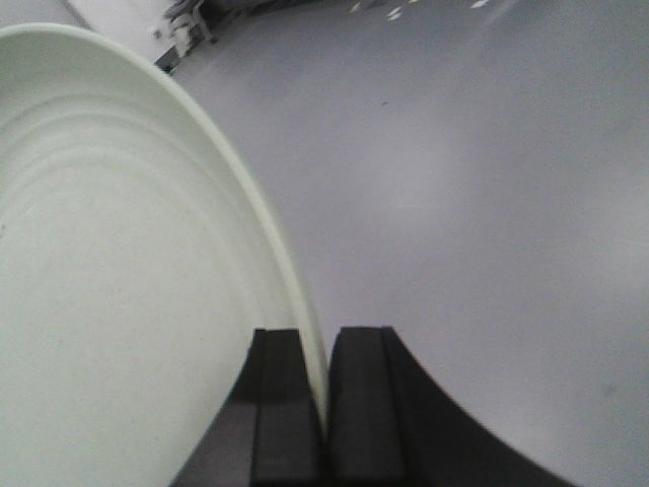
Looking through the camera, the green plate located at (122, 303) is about 0.168 m away.
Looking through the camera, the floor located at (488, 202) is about 1.488 m away.
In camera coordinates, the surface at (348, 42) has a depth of 2.780 m.
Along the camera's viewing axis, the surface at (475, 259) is 1.384 m out.
